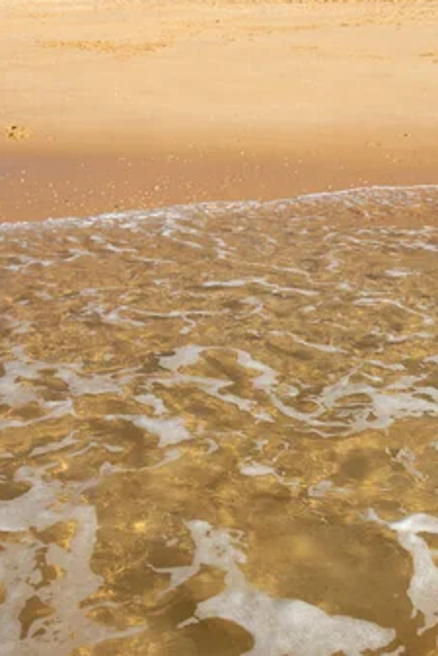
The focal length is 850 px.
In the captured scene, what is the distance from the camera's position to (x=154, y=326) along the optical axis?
138 inches

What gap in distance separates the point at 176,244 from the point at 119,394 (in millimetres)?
1910

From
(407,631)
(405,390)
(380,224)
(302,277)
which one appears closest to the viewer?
(407,631)

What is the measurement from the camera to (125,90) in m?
9.04

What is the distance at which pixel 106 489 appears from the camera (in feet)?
7.83

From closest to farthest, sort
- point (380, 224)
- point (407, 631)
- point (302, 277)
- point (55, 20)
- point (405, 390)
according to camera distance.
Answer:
point (407, 631)
point (405, 390)
point (302, 277)
point (380, 224)
point (55, 20)

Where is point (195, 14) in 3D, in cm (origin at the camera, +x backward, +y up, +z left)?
(-1513, 557, 41)

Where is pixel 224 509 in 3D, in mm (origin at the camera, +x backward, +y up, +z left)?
(-2283, -486, -16)

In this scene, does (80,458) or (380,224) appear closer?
(80,458)

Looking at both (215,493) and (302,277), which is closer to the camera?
(215,493)

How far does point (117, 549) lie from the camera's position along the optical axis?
214 centimetres

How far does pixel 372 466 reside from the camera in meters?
2.46

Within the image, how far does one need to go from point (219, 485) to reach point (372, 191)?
12.4 feet

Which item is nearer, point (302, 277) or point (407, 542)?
point (407, 542)

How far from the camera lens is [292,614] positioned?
1.92m

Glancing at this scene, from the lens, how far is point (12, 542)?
2.18 m

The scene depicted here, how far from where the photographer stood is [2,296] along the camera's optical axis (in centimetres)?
393

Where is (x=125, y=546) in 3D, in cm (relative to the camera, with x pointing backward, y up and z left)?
(-215, -55, 24)

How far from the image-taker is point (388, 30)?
12690 millimetres

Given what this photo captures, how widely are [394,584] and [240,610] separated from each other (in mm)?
369

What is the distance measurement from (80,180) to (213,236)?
1.70 metres

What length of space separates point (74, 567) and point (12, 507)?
337 mm

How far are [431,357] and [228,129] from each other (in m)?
4.76
